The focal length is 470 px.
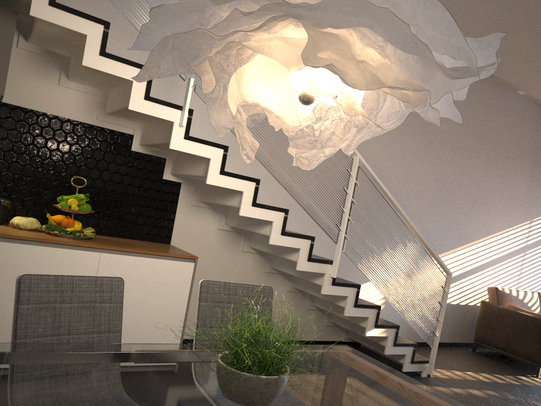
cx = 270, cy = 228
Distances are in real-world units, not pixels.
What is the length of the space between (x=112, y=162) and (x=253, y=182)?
1177 mm

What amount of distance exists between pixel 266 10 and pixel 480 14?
3884mm

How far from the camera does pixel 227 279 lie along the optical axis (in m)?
4.34

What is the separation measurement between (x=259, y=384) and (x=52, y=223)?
92.8 inches

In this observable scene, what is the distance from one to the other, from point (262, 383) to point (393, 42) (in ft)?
3.25

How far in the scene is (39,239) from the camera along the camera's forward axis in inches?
114

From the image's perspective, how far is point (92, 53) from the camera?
2.67m

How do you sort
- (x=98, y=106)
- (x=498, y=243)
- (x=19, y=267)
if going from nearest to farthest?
1. (x=19, y=267)
2. (x=98, y=106)
3. (x=498, y=243)

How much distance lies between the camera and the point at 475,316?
255 inches

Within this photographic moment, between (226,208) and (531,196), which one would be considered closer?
(226,208)

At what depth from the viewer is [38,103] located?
3342 millimetres

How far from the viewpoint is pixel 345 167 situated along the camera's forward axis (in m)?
3.69

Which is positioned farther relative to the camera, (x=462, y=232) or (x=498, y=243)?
(x=498, y=243)

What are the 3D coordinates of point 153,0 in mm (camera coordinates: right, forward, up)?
(-348, 1389, 677)

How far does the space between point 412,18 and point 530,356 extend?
556 cm

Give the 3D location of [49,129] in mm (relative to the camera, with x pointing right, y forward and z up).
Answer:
(-1596, 3385, 720)

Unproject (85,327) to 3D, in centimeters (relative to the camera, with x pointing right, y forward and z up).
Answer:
(-74, 188, -40)

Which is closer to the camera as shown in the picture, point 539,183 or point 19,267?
point 19,267

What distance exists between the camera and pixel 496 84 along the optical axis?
6087mm

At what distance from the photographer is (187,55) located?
145 cm

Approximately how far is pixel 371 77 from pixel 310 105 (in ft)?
1.34

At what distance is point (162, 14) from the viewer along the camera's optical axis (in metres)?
1.25

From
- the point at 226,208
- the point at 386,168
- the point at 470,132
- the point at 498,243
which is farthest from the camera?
the point at 498,243
